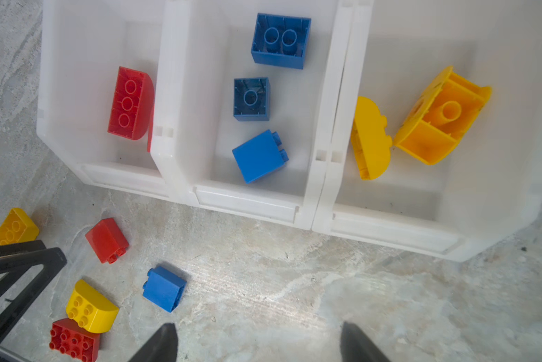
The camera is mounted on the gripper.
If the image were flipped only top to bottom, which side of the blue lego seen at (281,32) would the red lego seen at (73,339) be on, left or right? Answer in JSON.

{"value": "left"}

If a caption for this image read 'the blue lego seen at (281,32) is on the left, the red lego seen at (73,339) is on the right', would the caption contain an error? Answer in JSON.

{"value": "yes"}

